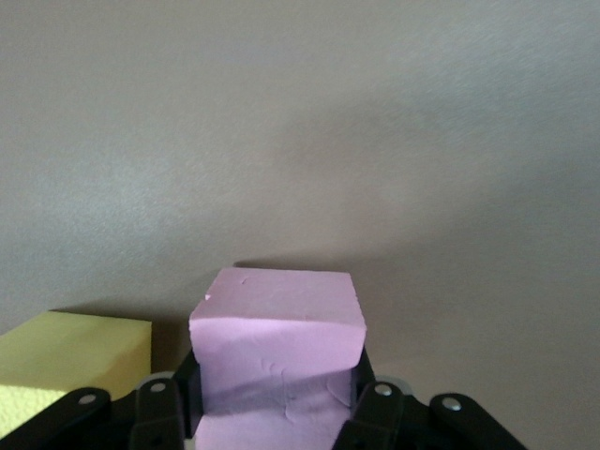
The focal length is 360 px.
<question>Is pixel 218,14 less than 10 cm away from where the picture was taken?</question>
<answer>No</answer>
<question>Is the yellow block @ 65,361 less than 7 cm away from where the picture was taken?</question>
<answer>No</answer>
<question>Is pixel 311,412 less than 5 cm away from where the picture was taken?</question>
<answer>No</answer>
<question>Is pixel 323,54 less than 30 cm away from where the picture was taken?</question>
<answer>Yes</answer>
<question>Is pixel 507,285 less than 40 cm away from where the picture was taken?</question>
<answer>Yes</answer>
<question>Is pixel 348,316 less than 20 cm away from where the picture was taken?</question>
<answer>Yes</answer>
